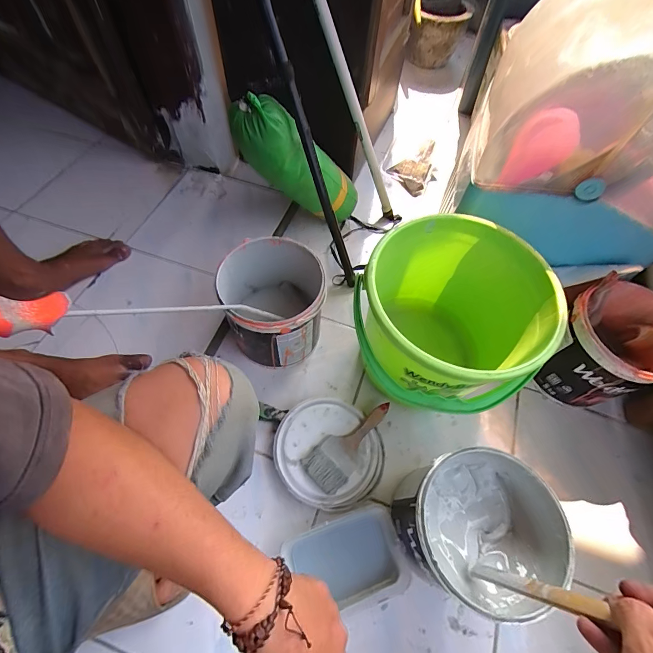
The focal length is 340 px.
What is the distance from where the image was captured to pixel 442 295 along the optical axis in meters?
0.69

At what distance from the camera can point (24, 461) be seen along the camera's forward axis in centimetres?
22.1

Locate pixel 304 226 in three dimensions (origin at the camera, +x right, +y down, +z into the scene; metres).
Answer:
(-0.056, -0.254, 0.865)

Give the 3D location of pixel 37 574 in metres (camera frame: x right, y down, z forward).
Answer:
(-0.232, 0.200, 0.274)

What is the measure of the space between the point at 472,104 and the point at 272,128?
3.349ft

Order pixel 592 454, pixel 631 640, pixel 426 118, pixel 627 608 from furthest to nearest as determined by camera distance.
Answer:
pixel 426 118
pixel 592 454
pixel 627 608
pixel 631 640

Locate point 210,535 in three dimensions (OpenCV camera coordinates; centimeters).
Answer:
(-8.6, 15.4, 25.2)

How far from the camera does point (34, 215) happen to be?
32.81 inches

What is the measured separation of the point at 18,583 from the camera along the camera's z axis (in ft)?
0.89

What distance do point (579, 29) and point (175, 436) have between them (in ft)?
2.64

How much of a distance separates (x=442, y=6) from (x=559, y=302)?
1532 millimetres

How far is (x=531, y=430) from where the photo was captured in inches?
25.77

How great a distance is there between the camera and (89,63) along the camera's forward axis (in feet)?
2.41

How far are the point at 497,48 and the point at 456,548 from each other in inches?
54.19

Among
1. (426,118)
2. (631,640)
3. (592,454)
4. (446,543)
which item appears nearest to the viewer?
(631,640)

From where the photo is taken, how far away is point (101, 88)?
793 mm

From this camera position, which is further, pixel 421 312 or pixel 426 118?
pixel 426 118

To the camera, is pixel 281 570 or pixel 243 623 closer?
pixel 243 623

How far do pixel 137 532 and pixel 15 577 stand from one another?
5.28 inches

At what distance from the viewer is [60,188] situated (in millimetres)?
893

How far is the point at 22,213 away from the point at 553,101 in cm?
113.2

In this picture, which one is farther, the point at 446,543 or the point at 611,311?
the point at 611,311

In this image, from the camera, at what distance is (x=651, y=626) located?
8.28 inches
